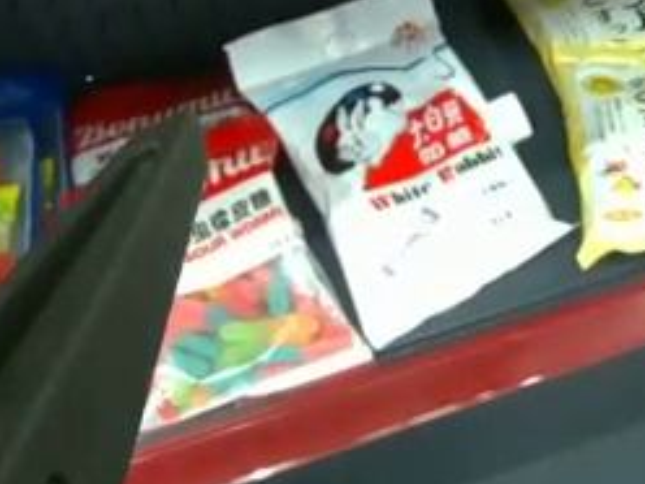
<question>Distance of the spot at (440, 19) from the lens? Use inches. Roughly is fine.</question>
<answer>Close to 25 inches.</answer>
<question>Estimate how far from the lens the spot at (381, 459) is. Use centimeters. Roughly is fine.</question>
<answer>85 centimeters from the camera.</answer>
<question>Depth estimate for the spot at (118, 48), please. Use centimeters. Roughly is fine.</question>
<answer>Roughly 63 centimeters.</answer>
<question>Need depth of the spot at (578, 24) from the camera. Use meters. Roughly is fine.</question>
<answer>I'd estimate 0.60 meters.</answer>
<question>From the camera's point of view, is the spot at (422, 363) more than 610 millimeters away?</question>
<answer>No</answer>
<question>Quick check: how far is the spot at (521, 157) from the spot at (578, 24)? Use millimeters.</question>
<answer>The distance is about 131 millimeters.</answer>
